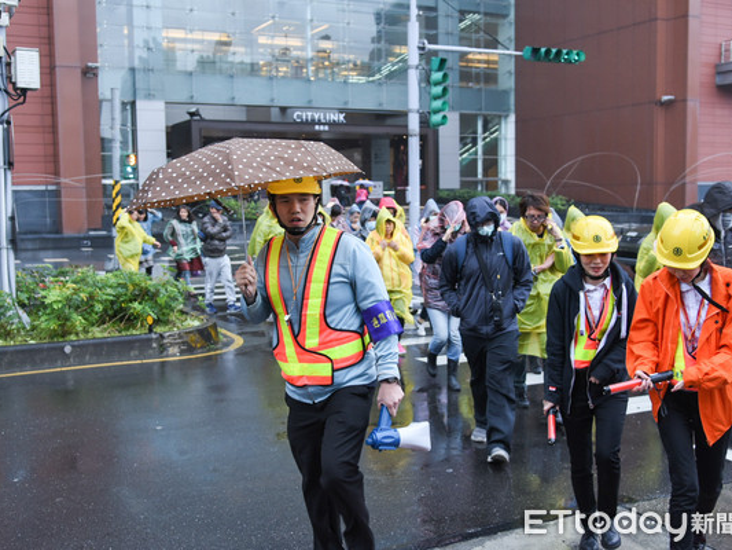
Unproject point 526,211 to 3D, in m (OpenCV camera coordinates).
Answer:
(1.36, -0.54, 6.90)

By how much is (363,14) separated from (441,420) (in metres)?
30.6

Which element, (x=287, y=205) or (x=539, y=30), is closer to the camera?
(x=287, y=205)

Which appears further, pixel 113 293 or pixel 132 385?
pixel 113 293

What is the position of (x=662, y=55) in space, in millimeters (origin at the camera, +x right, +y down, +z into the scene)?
(11099, -8196, 30500)

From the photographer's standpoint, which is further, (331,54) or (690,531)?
(331,54)

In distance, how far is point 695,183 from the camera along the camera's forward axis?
31.3 metres

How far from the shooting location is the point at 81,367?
29.3 feet

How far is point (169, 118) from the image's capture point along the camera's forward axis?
107 feet

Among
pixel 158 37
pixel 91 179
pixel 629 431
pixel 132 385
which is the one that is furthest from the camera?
pixel 158 37

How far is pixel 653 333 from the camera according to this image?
13.4 feet

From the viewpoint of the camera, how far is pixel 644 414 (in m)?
7.21

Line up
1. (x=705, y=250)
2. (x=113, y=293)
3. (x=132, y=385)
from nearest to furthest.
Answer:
(x=705, y=250) < (x=132, y=385) < (x=113, y=293)

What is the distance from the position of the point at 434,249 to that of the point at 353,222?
577 centimetres

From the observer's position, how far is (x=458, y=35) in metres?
37.4

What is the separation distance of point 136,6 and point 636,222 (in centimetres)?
2054

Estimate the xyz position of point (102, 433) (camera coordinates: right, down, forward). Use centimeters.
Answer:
(-214, 129, 659)

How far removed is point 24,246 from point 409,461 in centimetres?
2124

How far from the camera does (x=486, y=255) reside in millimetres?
6117

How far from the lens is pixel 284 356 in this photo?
389 cm

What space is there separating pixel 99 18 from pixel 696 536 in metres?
30.7

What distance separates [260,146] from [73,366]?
605 centimetres

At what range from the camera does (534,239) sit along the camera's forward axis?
23.6 ft
